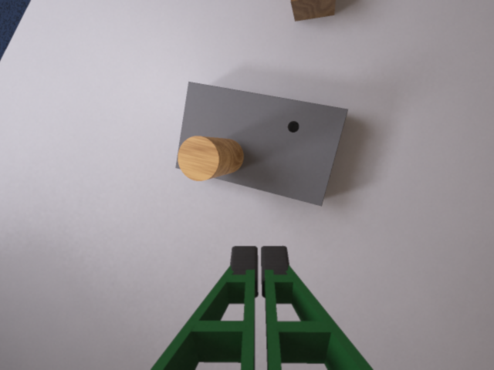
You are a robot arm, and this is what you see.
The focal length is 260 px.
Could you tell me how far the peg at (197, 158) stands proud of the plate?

0.063 m

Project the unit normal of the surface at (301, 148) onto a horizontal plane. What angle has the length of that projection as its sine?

0°

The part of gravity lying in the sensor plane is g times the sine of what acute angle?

18°

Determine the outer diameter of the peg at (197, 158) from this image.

0.034 m

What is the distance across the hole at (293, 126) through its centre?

0.010 m

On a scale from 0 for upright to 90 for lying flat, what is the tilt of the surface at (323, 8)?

0°

